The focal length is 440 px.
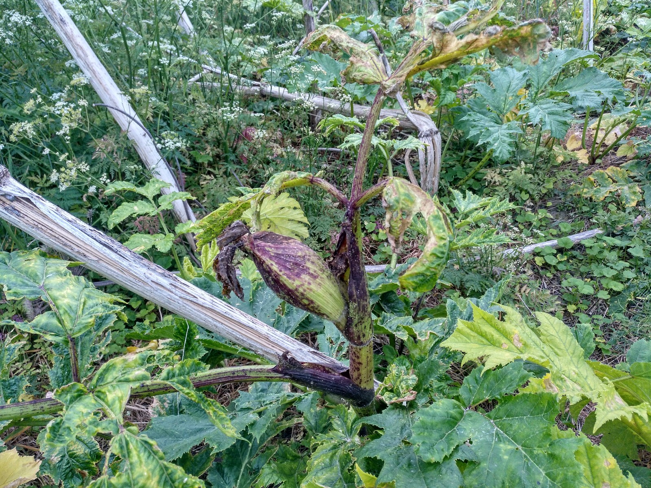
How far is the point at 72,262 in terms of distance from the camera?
1.29m

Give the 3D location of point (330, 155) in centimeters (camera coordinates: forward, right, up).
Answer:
(319, 3, 64)

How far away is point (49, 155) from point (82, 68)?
572mm

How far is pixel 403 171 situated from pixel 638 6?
248cm

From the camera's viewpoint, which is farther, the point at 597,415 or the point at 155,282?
the point at 155,282

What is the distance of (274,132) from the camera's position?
3.08 meters

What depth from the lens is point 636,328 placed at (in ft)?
6.90

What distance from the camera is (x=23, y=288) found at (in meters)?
1.11

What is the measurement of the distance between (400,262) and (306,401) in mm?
1325

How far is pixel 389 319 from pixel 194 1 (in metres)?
2.80

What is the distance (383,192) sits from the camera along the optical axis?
2.72ft

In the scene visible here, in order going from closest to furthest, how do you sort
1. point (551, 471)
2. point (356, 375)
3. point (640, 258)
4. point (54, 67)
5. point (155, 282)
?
point (551, 471)
point (356, 375)
point (155, 282)
point (640, 258)
point (54, 67)

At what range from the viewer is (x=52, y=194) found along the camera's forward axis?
255cm

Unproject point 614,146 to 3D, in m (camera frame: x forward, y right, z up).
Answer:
(3.05, 2.00, 0.68)

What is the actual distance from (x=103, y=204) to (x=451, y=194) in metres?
2.20

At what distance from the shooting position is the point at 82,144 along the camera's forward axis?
2.89 meters

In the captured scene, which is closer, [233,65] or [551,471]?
[551,471]

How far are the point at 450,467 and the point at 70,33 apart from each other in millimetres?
3007

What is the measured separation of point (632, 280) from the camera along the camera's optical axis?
2318 mm

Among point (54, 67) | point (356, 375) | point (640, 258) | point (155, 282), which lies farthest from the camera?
point (54, 67)

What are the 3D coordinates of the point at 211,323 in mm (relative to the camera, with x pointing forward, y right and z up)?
(1400, -361, -254)

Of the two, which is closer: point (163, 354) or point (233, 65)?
point (163, 354)

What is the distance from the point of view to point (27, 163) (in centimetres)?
276
